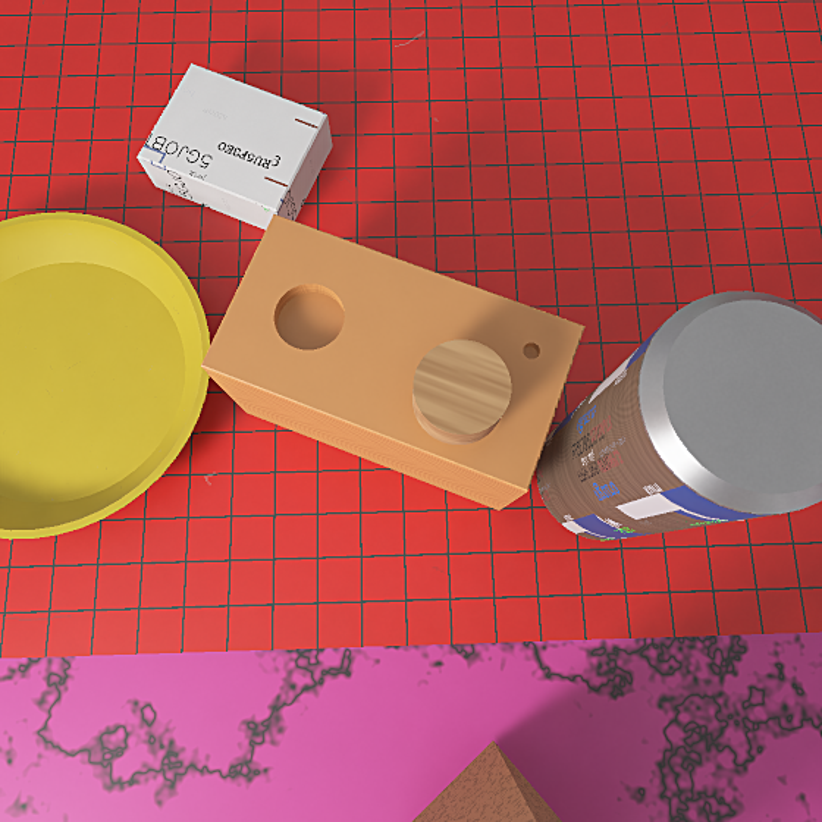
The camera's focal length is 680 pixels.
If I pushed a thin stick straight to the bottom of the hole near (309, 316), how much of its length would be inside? roughly 0.3 in
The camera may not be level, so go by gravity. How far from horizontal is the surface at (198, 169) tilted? roughly 1°
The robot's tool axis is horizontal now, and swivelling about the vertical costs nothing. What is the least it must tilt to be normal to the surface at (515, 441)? roughly 90°
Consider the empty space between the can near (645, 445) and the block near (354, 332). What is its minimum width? roughly 0.3 in
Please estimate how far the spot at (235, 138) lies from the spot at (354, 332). roughly 4.9 in
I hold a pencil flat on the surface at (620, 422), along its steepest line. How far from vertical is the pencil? roughly 0°
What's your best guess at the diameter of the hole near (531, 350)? roughly 0.2 in
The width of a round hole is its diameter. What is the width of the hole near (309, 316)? roughly 0.9 in
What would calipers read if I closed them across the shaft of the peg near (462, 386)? roughly 1.2 in
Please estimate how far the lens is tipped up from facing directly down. roughly 13°
